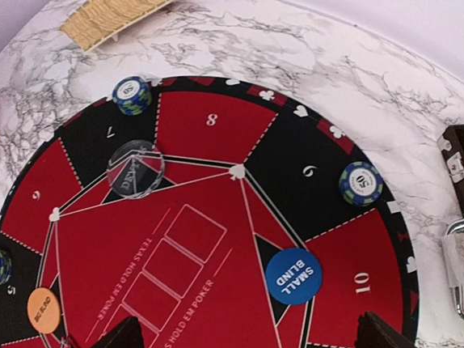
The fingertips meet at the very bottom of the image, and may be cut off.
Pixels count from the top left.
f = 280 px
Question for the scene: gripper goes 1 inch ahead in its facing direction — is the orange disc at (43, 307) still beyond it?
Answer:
Yes
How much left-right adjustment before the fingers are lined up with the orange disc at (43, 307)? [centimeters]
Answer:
left 21.1
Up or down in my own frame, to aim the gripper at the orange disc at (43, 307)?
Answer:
down
